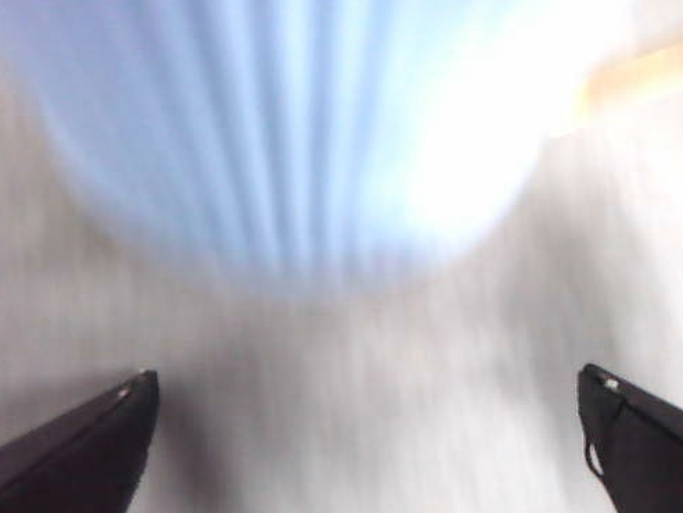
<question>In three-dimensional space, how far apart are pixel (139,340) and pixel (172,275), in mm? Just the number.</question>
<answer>17</answer>
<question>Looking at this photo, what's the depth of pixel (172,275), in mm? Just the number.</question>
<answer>151</answer>
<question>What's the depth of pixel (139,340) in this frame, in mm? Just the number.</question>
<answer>149</answer>
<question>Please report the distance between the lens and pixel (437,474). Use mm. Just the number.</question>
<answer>150</answer>
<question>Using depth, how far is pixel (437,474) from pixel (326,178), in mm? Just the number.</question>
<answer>77</answer>
